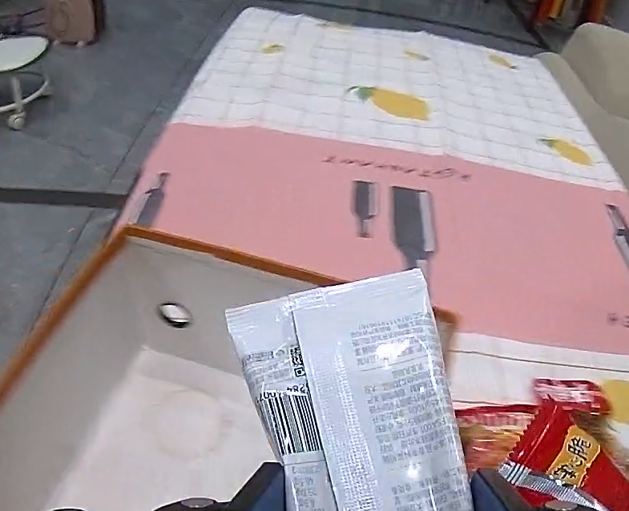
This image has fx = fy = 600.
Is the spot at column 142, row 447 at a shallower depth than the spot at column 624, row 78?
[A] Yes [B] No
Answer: A
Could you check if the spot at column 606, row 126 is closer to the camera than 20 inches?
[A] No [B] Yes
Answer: A
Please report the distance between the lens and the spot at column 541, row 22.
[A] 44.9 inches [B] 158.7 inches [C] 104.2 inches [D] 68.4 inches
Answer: C
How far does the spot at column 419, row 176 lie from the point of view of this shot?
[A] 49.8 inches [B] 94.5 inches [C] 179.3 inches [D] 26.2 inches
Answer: D
